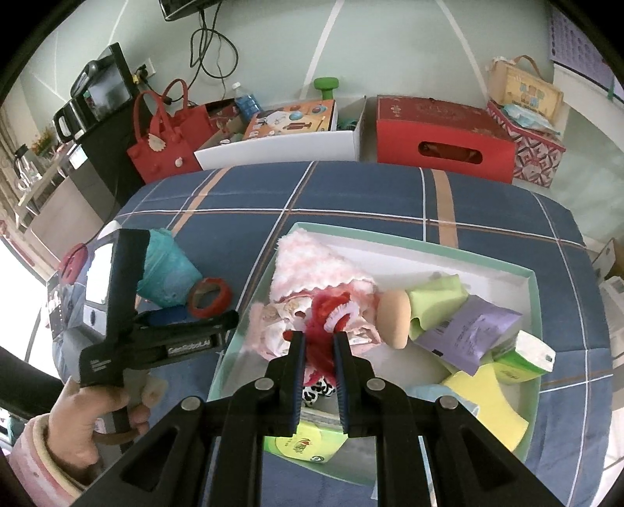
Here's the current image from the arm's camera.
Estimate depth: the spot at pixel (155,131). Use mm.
Maybe 478 mm.
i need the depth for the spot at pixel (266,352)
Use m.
It's 0.184 m away.
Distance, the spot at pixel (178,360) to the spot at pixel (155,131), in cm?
Approximately 67.9 cm.
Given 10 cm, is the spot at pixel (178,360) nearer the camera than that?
No
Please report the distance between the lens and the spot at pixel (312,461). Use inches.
Roughly 5.8 in from the viewpoint.
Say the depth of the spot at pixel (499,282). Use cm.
That's 21.6 cm.
